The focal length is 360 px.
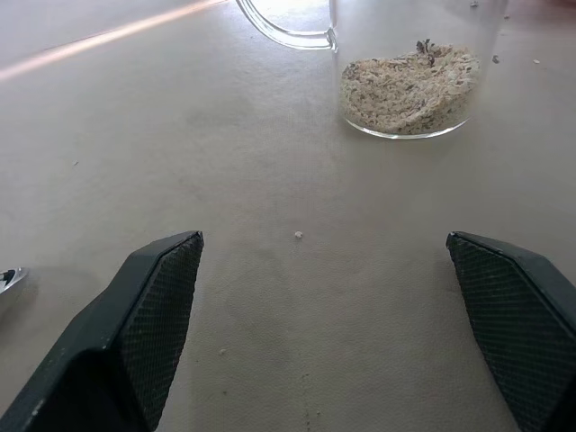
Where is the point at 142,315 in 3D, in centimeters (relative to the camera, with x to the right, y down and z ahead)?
(-2.7, 1.8, 6.5)

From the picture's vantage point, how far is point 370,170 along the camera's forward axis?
13.3cm

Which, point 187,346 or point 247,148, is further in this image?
point 247,148

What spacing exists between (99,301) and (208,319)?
40mm

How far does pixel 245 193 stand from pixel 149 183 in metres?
0.04

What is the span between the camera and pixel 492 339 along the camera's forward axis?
3.15 inches

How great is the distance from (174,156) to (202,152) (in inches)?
0.49

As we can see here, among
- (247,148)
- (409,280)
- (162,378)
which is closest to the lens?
(162,378)

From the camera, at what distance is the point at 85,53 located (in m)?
0.24

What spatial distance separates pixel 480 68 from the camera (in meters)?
0.15

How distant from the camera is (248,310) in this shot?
3.98 inches

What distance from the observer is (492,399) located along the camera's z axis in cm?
7.9

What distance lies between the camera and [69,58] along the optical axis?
9.24 inches

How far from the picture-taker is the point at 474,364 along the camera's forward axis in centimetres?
8.5

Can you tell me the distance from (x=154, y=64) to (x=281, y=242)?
6.38 inches

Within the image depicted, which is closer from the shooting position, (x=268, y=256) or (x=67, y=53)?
(x=268, y=256)

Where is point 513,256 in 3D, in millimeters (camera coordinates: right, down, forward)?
(47, 8, 75)

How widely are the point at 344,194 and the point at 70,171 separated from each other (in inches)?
4.74

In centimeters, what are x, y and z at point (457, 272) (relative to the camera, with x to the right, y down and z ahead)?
(4.7, 1.5, 9.9)

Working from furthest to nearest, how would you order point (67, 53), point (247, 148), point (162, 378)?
point (67, 53), point (247, 148), point (162, 378)

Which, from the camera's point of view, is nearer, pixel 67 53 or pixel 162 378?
pixel 162 378

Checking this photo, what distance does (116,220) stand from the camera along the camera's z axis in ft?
0.43

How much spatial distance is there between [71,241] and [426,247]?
122 mm
